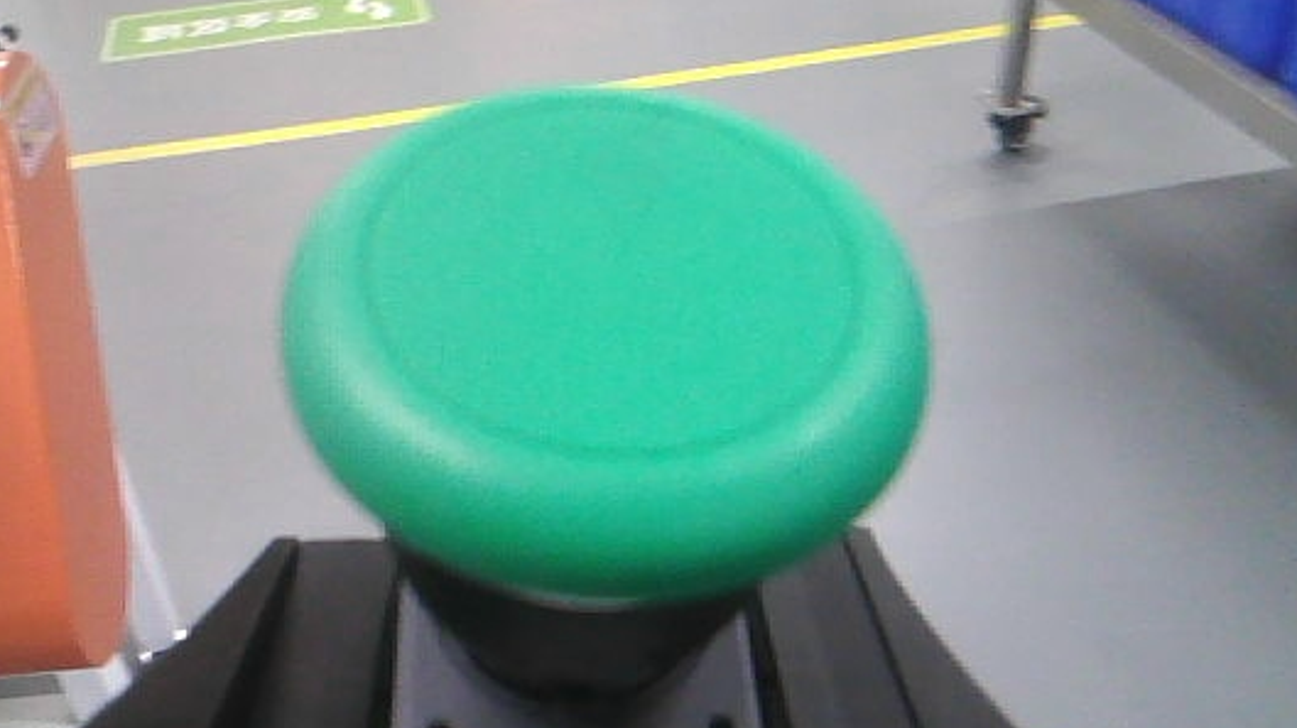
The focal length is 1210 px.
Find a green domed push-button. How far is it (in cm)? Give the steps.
Pixel: (606, 339)
Endpoints: (285, 344), (925, 344)
Apparent span = 925 − 285 = 640 px
True span ≈ 4.1 cm
Distance = focal length × true span ÷ apparent span = 1210 × 4.1 ÷ 640 = 7.8 cm
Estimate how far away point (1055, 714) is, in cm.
130.4
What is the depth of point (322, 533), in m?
1.556
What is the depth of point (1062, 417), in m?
1.670
